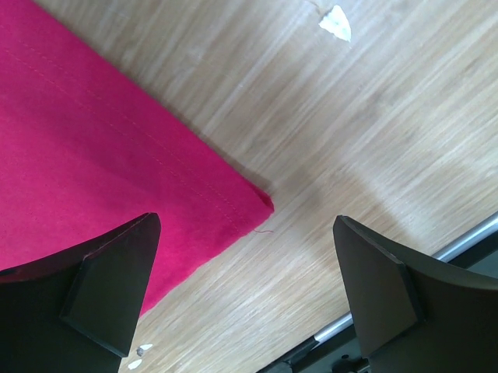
distance camera to the red cloth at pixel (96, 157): 142 millimeters
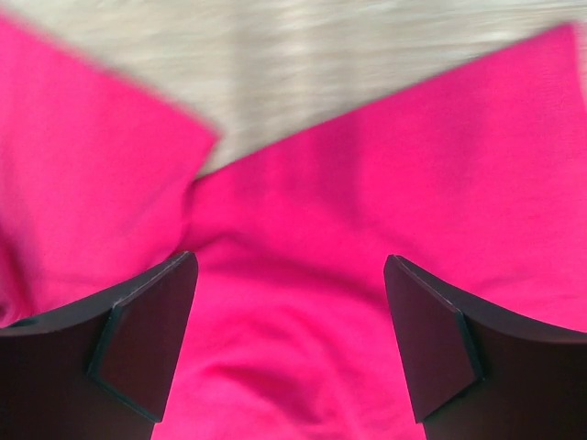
distance camera to the red cloth at pixel (457, 174): 209 millimeters
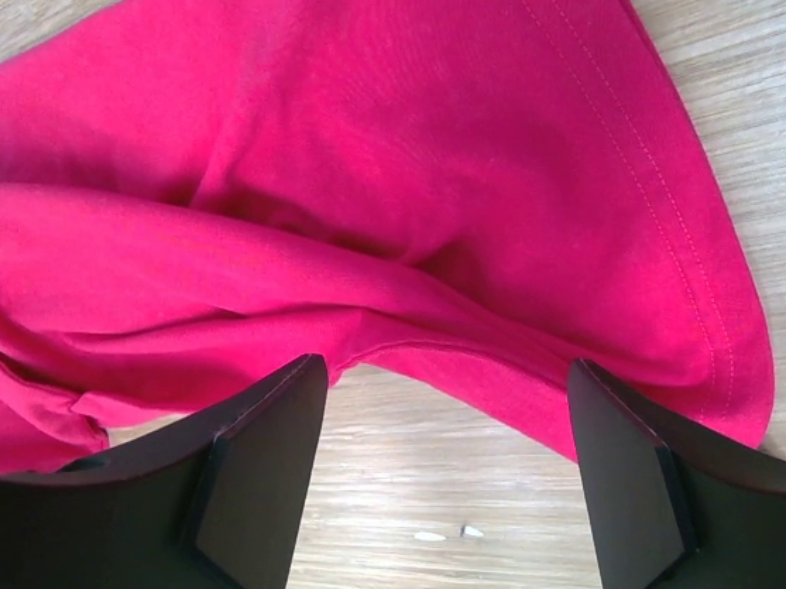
distance camera to the red cloth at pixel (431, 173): 184 millimeters
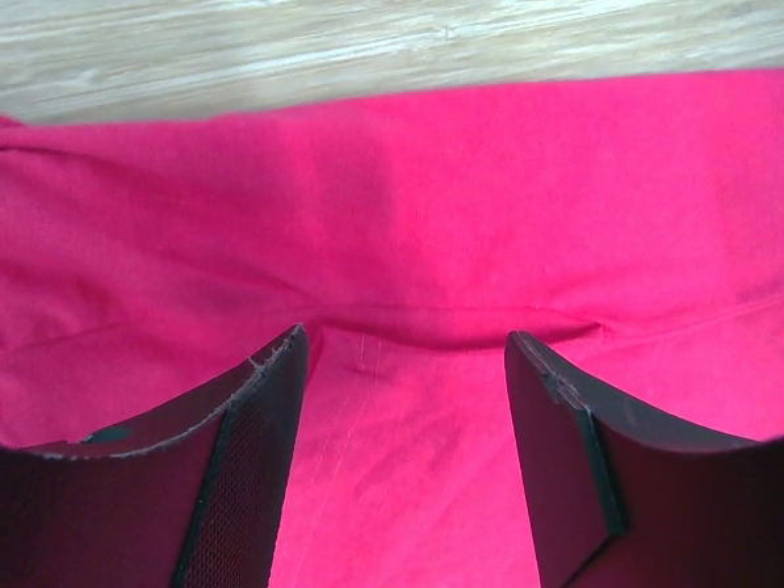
distance camera to the red cloth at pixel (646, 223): 225 millimeters
